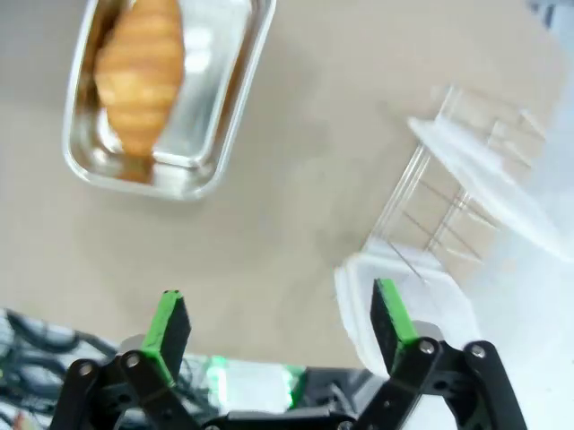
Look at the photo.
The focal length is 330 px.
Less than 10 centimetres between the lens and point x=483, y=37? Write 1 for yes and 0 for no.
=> 0
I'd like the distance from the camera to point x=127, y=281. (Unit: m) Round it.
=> 0.33 metres.
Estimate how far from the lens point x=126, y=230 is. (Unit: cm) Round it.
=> 31 centimetres.
